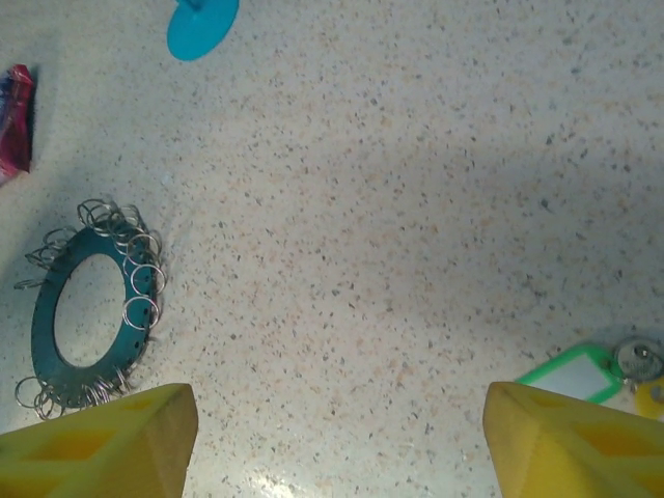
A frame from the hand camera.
Given the gripper's current pointing direction, how far ahead of the fingertips is the keys at (597,375)?
Approx. 5.4 cm
Sideways distance, fingertips to the keys at (597,375)?
Right 10.3 cm
